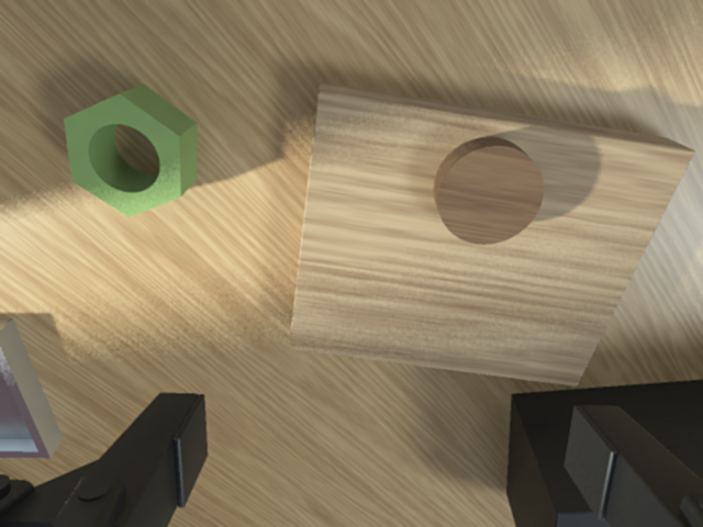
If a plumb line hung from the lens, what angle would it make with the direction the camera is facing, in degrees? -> 29 deg
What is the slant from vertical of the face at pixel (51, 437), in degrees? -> 0 deg
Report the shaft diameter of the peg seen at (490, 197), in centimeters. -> 3.5 cm
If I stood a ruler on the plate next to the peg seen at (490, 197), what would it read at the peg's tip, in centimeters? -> 1.1 cm
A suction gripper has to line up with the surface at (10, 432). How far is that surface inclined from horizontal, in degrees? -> 0 deg
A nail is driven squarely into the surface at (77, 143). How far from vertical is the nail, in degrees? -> 0 deg
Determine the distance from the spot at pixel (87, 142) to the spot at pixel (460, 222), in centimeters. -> 13.1 cm
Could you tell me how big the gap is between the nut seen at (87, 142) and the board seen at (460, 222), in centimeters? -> 4.4 cm
